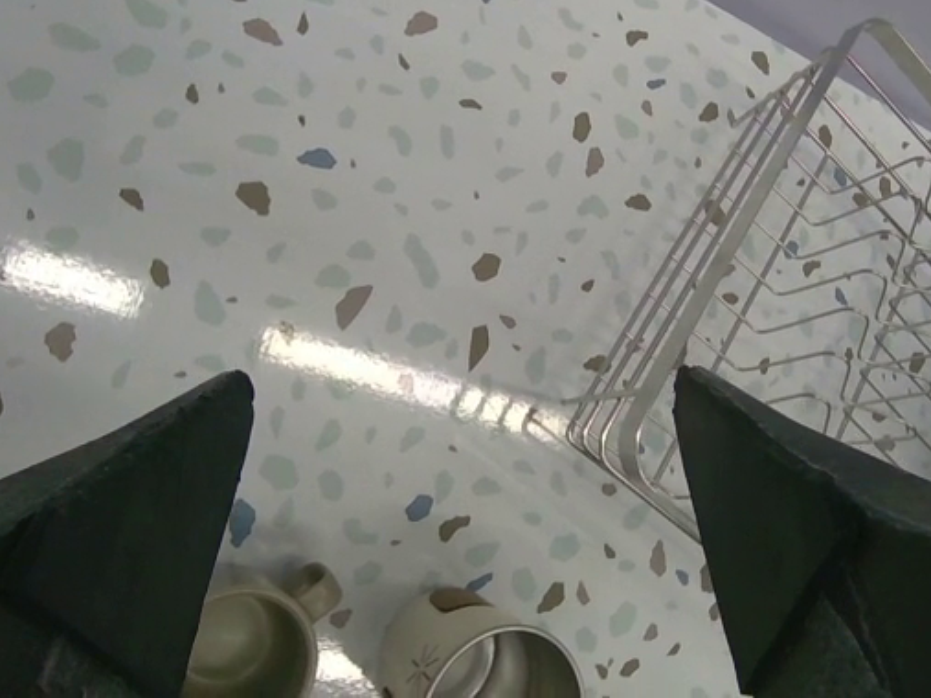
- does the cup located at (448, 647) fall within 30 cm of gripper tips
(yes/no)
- yes
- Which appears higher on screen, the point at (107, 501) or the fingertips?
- the fingertips
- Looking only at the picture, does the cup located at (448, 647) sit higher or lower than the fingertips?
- lower
